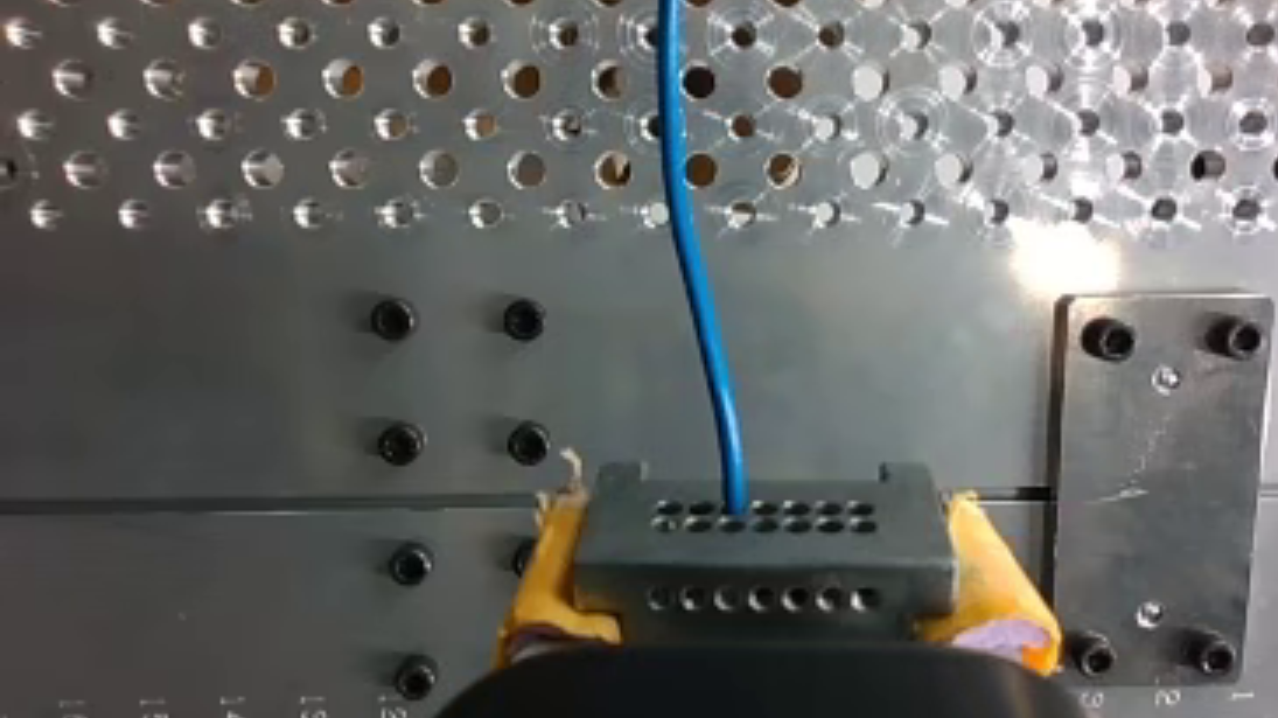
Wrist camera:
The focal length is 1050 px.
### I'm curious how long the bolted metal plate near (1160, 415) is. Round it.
around 4 inches

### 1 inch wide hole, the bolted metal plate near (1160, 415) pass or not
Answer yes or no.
no

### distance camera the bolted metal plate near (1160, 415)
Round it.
around 10 inches

